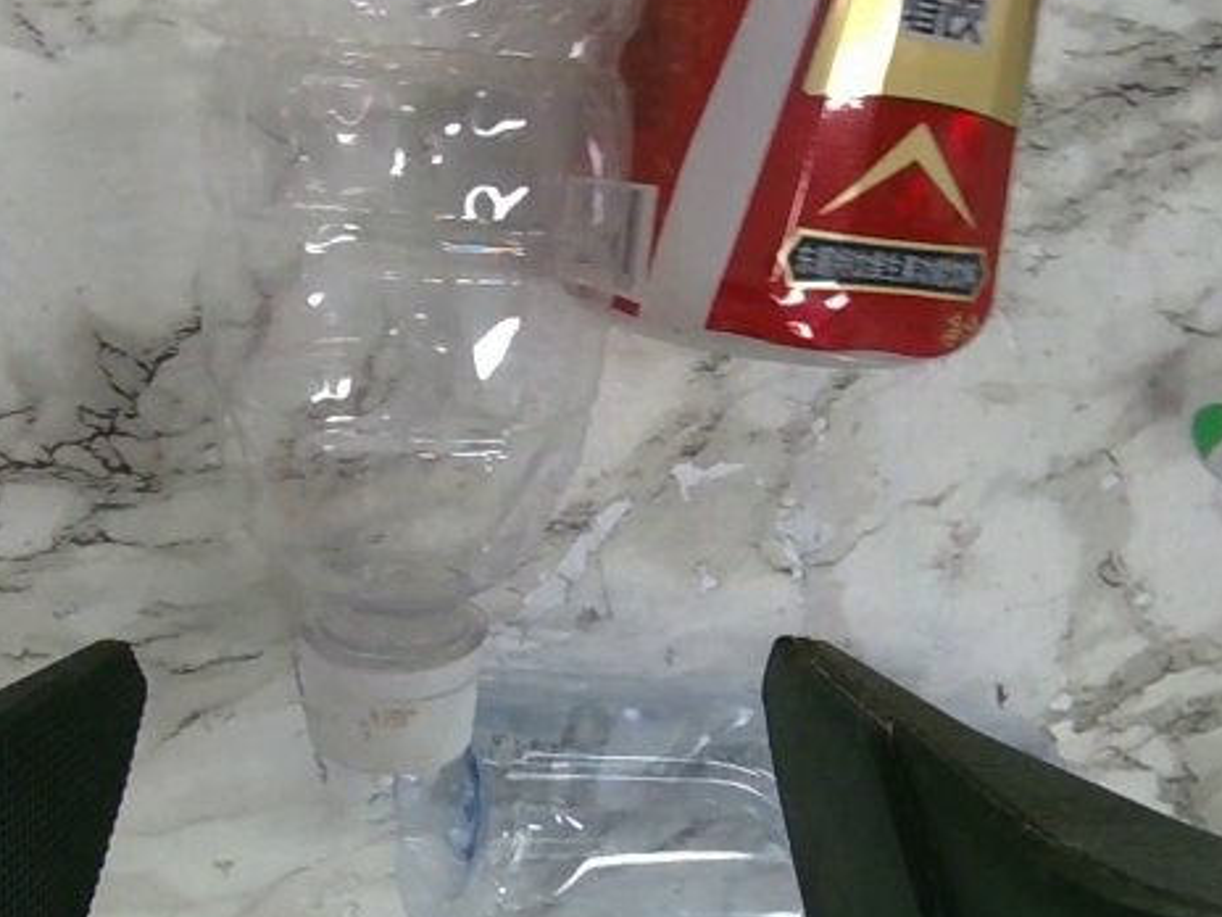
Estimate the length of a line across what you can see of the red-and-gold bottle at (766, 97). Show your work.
Physical span ≈ 5.9 cm
Edges: (630, 82), (1017, 125)
Apparent span = √((1017 − 630)² + (125 − 82)²) = 389 px
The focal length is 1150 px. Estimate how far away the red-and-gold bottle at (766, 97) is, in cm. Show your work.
Depth = focal length × physical span ÷ apparent span = 1150 × 5.9 ÷ 389 = 17.4 cm
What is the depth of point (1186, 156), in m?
0.28
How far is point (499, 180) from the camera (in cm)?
21.4
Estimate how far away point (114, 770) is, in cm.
13.9
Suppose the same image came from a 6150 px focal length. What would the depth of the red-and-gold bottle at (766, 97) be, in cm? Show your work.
Depth = focal length × physical span ÷ apparent span = 6150 × 5.9 ÷ 389 = 93.3 cm
